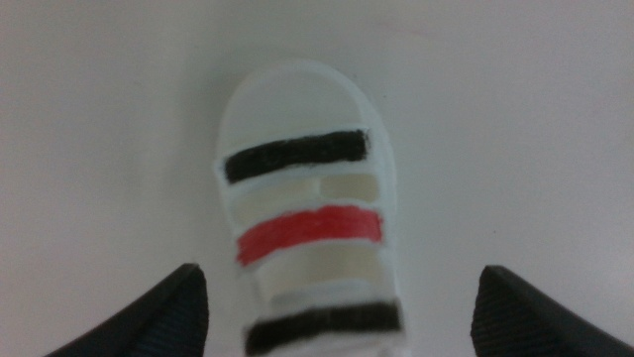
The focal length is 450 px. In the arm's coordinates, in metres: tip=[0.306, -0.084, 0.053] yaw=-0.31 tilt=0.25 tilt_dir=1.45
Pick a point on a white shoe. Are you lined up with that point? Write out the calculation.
White shoe: pixel (304, 214)
Going straight down, the gripper lands at: (338, 301)
Error right in the picture ~ -0.009 m
Error up in the picture ~ 0.024 m
Picture right, in the arm's axes = (cos(yaw), sin(yaw)) = (cos(-0.31), sin(-0.31)) = (0.952, -0.305)
Picture up, in the arm's axes = (-sin(yaw), cos(yaw)) = (0.305, 0.952)
Move = error right * picture right + error up * picture up = -0.009 * (0.952, -0.305) + 0.024 * (0.305, 0.952) = (-0.001, 0.026) m
Goal = tip + move = (0.306, -0.084) + (-0.001, 0.026) = (0.305, -0.058) m
Length of the move = sqrt((-0.001)**2 + 0.026**2) = 0.026 m
Lined up (within 0.02 m)? 0.026 >= 0.02, so no
